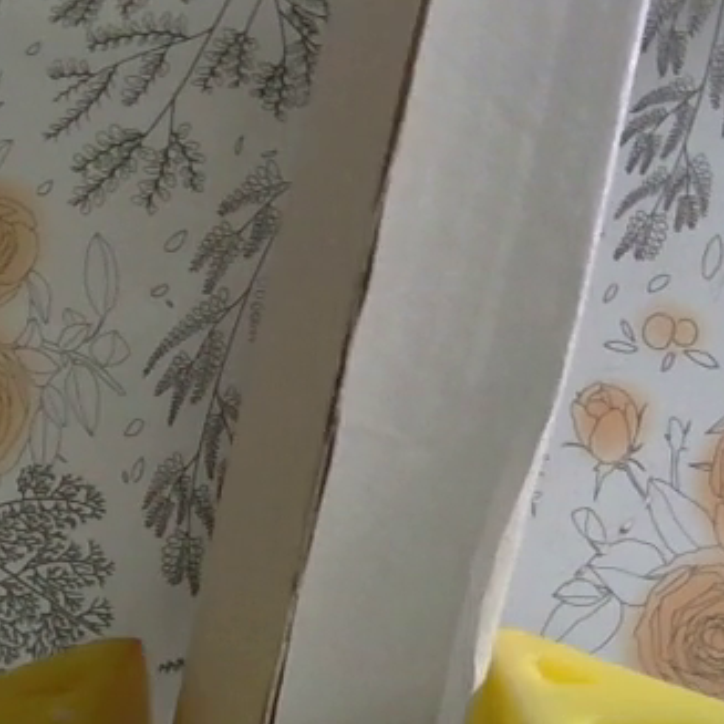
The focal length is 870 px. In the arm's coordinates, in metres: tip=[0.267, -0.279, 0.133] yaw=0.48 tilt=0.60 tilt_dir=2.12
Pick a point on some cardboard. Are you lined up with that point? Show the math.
Cardboard: at (395, 421)
Spot straight below the gripper: (307, 677)
Error right in the image ≈ 0.009 m
Error up in the image ≈ 0.026 m
Image right, in the arm's axes = (cos(yaw), sin(yaw)) = (cos(0.48), sin(0.48)) = (0.887, 0.462)
Image up, in the arm's axes = (-sin(yaw), cos(yaw)) = (-0.462, 0.887)
Move = error right × image right + error up × image up = 0.009 × (0.887, 0.462) + 0.026 × (-0.462, 0.887) = (-0.004, 0.027) m
New position = tip + move = (0.267, -0.279) + (-0.004, 0.027) = (0.263, -0.252) m
Distance to move = √((-0.004)² + 0.027²) = 0.027 m
Lined up (within 0.02 m)? 0.027 ≥ 0.02, so no
